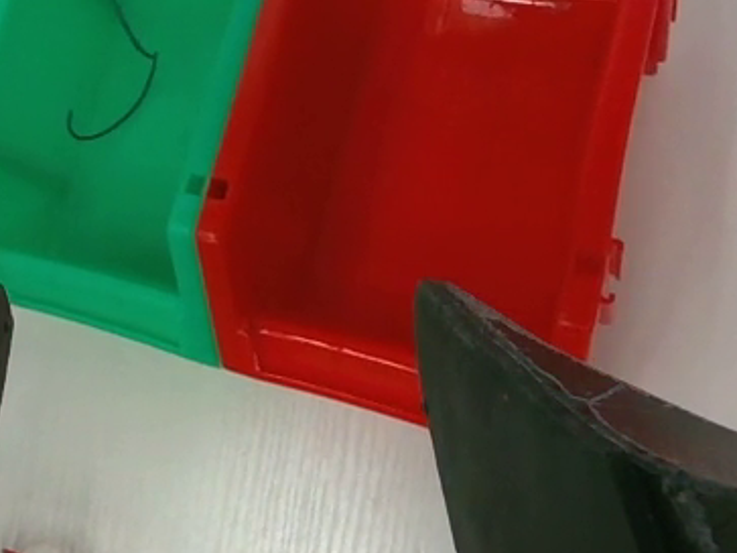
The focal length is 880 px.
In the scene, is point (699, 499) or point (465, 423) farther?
point (465, 423)

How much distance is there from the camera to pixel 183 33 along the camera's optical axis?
1.257 ft

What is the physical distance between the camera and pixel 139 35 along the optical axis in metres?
0.386

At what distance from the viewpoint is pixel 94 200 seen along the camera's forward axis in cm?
38.1

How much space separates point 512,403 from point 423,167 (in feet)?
0.804

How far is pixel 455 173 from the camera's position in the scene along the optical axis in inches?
13.40

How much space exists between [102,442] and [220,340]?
0.092 m

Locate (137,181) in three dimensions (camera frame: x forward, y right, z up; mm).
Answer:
(378, -103, 42)

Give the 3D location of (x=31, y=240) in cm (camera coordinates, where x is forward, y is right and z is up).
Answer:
(36.2, -14.5, 1.5)

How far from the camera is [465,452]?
4.90 inches

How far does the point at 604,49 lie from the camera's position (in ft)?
1.087

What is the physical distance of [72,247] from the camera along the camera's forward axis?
37.6cm

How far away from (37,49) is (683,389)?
0.270 metres

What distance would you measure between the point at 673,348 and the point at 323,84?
14.8 cm

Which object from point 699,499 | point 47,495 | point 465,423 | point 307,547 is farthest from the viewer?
point 47,495

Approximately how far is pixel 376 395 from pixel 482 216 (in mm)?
82

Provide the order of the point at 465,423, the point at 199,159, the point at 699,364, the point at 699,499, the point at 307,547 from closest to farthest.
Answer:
the point at 699,499 → the point at 465,423 → the point at 199,159 → the point at 699,364 → the point at 307,547

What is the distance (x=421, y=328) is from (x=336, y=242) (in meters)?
0.199

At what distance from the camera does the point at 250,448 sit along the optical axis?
344 millimetres

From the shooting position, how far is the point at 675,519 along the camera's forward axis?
0.071m

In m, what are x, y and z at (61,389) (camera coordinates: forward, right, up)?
(0.372, -0.134, -0.050)

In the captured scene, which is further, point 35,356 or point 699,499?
point 35,356

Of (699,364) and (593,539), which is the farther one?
(699,364)
